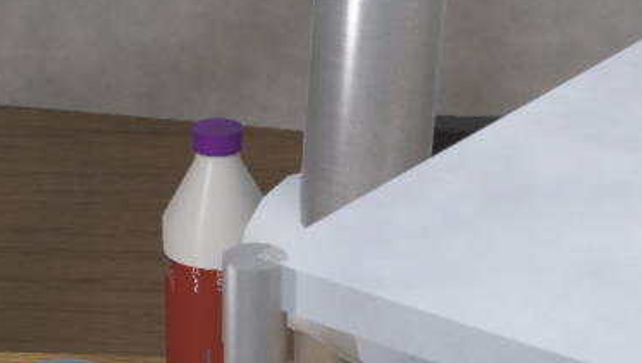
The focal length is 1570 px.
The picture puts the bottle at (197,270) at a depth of 0.917m.
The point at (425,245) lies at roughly 0.430m from the camera.
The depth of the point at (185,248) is 0.916m.
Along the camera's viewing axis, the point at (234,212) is 0.912m out.
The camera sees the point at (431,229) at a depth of 0.440m.
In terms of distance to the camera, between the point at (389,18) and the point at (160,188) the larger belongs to the point at (160,188).
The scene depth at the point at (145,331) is 2.397m.
